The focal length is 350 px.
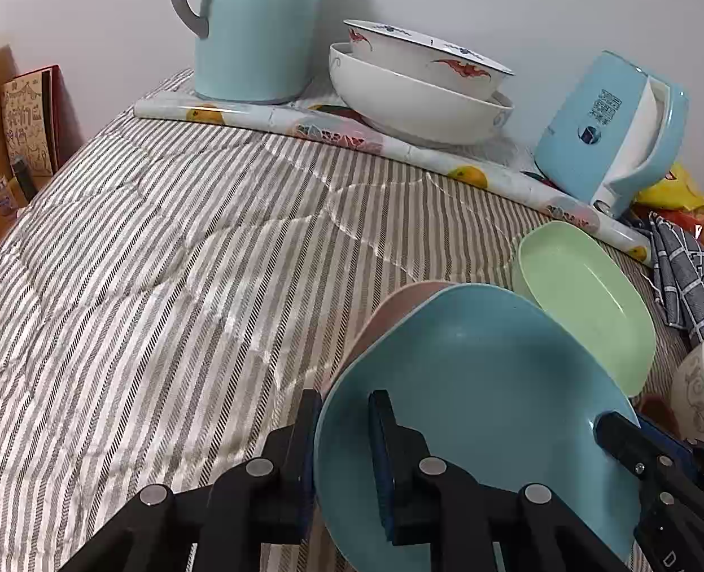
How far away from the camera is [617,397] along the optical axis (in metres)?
0.127

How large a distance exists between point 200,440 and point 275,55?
33.2 cm

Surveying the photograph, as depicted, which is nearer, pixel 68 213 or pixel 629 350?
pixel 68 213

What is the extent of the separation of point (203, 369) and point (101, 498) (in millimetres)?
84

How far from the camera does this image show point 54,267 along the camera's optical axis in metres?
0.164

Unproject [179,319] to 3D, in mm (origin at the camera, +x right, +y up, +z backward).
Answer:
(-91, -16, -166)

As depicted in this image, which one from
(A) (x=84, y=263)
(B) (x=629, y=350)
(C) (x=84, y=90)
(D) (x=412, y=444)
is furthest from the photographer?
(C) (x=84, y=90)

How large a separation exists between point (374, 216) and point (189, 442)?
187 millimetres

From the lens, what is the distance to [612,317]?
9.52 inches

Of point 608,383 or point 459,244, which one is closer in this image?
point 608,383

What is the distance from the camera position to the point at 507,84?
1.264 feet

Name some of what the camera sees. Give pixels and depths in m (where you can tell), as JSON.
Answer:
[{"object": "green plate", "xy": [585, 298], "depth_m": 0.252}, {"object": "pink plate", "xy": [394, 305], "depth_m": 0.169}, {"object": "teal plate", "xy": [479, 372], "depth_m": 0.151}, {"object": "blue kettle", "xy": [615, 129], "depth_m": 0.270}, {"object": "teal jug", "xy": [258, 11]}]

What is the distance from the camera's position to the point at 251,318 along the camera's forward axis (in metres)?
0.177

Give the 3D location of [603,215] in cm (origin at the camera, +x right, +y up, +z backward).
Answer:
(27.6, 8.3, -30.3)

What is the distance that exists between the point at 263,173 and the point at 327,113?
0.118m

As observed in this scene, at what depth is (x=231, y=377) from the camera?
154 millimetres

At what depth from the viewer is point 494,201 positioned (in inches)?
11.83

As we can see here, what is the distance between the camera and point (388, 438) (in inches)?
3.48
